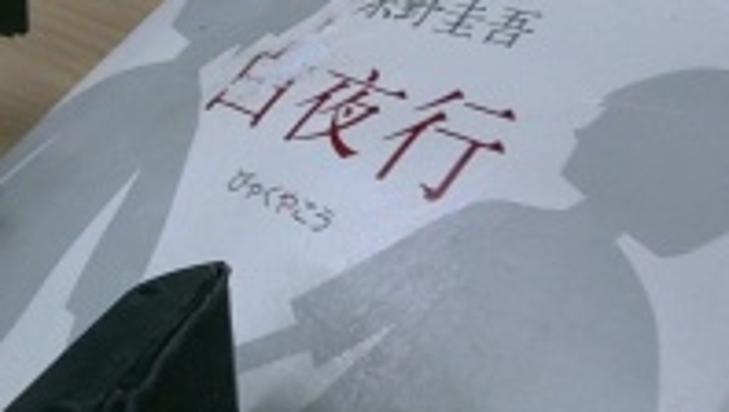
Operator: Checking: how far is pixel 701,16 from my camera right now?
Robot: 11.6 centimeters.
Operator: Checking: how far is pixel 439,251 from my camera right now?
Robot: 10.9 centimeters.
Operator: Checking: how far is pixel 336,38 from my camera right now?
Robot: 14.6 centimeters.
Operator: Checking: how far is pixel 583,34 from my camera right now?
Robot: 12.3 centimeters.
Operator: Checking: how far is pixel 222,53 from my camera right now?
Robot: 15.4 centimeters.
